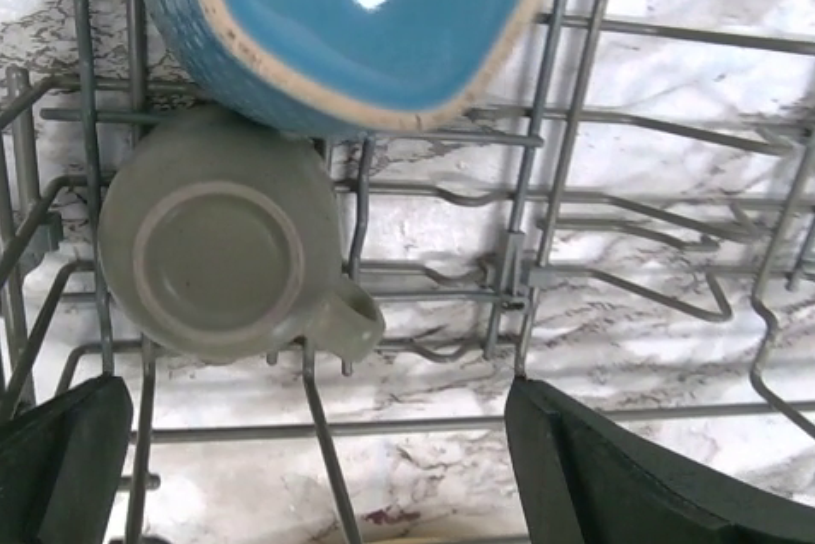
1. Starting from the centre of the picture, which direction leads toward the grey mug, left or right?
Left
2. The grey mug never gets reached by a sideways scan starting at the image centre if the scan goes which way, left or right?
Right
